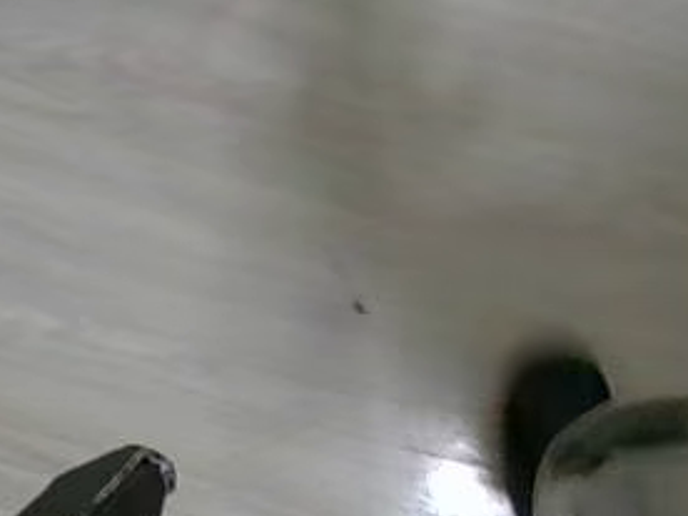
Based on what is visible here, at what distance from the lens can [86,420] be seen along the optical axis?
63.1 centimetres

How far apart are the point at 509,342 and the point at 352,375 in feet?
0.312

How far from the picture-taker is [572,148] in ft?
1.924

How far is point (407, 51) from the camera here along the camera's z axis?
59.7 centimetres

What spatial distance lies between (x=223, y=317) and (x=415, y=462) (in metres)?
0.144

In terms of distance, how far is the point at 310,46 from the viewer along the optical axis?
0.606m

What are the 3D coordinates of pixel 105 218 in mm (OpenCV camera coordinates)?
(-143, -23, 627)

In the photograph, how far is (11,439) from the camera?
2.098 feet

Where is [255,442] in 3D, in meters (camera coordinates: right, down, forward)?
(-0.053, 0.112, 0.614)

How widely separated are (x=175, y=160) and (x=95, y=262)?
79 mm

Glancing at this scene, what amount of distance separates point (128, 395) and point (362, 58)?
0.807 ft

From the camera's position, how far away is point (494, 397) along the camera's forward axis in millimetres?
589

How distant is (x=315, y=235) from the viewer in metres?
0.607

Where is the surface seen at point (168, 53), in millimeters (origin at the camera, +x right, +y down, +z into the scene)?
(-103, -119, 621)

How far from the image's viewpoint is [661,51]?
1.900 feet

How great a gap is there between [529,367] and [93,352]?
0.265m

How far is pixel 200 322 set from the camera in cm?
61.9
